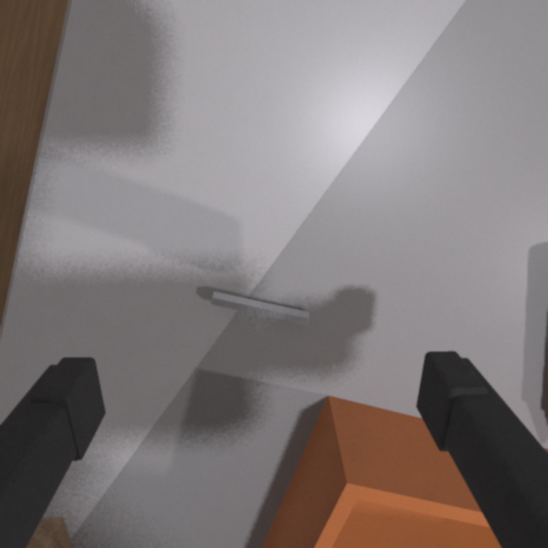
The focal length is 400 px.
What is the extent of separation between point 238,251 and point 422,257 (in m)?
0.069

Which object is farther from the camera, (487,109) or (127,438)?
(127,438)

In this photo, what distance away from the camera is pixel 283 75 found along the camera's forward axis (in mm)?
126

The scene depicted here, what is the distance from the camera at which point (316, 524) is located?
147 millimetres

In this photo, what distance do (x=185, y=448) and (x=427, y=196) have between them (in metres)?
0.150

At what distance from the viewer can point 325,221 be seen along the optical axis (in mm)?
144

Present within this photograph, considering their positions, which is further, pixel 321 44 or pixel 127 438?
pixel 127 438

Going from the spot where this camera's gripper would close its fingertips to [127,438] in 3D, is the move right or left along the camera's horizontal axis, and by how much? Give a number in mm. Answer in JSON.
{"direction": "left", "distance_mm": 63}

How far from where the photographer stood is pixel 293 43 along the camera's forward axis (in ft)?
0.403

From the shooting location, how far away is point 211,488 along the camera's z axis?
0.632 ft

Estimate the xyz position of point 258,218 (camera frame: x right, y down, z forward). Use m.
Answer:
(-0.005, -0.020, 0.143)

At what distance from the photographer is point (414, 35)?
0.402 feet

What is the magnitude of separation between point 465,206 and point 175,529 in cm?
20.4

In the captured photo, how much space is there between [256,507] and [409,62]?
0.666ft

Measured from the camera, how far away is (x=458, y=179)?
13.9 cm

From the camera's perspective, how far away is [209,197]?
14.0 centimetres

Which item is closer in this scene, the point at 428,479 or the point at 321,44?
the point at 321,44

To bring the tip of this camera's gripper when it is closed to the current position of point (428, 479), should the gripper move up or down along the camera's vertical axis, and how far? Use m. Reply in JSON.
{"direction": "down", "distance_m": 0.045}

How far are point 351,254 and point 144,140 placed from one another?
0.272ft

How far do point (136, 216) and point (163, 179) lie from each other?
17mm

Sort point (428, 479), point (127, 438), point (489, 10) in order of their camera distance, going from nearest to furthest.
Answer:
point (489, 10), point (428, 479), point (127, 438)

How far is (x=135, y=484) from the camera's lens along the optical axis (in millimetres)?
191

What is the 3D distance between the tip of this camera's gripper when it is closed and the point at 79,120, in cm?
10.2

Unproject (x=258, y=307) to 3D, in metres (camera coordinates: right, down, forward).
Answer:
(-0.006, 0.013, 0.151)

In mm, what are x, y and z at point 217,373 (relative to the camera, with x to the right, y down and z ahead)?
(-24, 42, 168)

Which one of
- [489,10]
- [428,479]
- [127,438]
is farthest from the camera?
[127,438]

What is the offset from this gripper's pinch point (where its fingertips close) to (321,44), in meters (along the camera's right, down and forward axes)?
(0.018, -0.100, 0.016)
